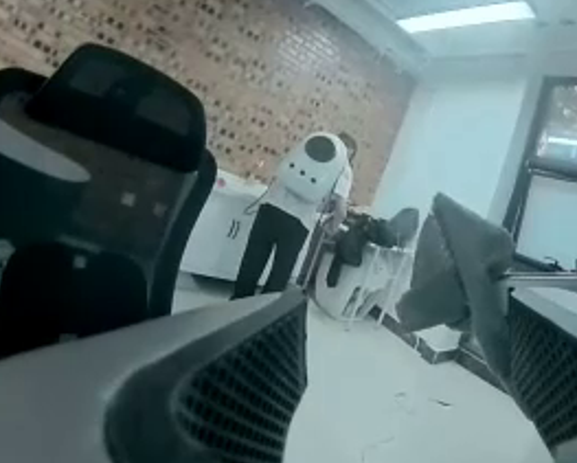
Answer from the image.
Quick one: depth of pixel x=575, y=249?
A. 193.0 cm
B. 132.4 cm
A
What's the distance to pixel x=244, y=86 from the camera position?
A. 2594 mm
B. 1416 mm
A
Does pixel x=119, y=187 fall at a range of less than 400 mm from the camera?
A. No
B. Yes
A
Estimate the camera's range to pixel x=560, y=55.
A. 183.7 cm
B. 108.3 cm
A
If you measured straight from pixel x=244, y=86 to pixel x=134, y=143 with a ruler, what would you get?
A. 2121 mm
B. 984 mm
A
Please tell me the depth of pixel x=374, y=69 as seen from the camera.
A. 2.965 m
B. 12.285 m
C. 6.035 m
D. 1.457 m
A
